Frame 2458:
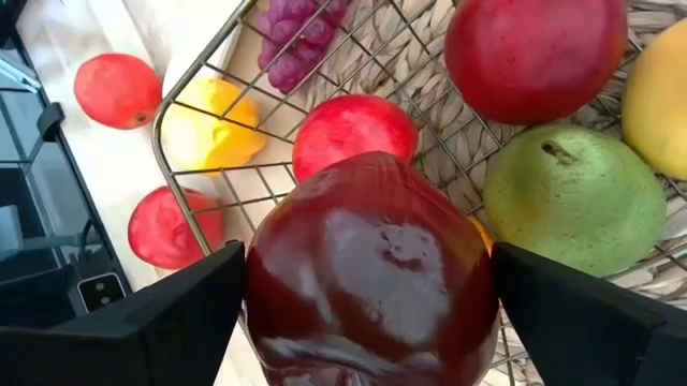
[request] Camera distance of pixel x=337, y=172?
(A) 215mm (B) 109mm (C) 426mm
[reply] (B) 109mm
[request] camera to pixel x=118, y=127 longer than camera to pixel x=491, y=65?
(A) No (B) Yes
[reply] (B) Yes
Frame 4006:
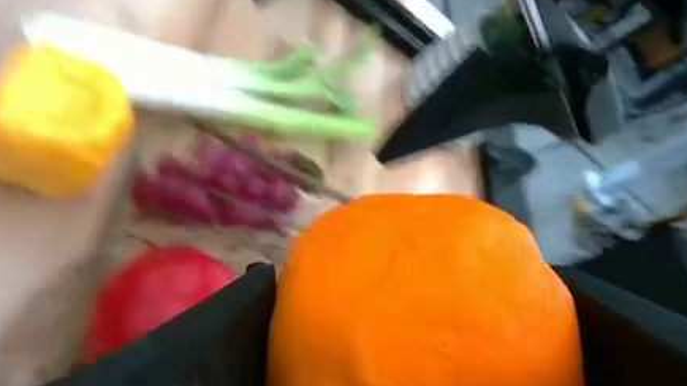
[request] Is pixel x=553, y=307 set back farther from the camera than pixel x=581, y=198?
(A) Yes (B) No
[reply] (B) No
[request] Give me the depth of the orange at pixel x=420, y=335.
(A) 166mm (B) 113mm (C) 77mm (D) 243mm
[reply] (C) 77mm
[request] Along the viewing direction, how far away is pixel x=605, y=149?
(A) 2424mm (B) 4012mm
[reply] (B) 4012mm
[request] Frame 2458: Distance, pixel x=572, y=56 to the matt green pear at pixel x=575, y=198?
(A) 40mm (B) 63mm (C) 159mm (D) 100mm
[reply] (B) 63mm
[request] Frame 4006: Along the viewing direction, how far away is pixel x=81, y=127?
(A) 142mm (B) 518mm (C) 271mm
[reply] (C) 271mm
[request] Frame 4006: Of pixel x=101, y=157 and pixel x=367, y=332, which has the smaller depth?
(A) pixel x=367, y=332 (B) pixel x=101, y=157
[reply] (A) pixel x=367, y=332
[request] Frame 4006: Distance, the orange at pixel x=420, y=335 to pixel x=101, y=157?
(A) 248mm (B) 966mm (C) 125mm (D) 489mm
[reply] (A) 248mm
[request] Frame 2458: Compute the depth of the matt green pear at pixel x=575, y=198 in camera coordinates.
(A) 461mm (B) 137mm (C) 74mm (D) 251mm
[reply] (B) 137mm
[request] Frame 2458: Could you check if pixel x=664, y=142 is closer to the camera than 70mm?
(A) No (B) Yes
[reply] (A) No
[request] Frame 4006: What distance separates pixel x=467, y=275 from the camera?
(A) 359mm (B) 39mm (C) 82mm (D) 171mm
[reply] (C) 82mm
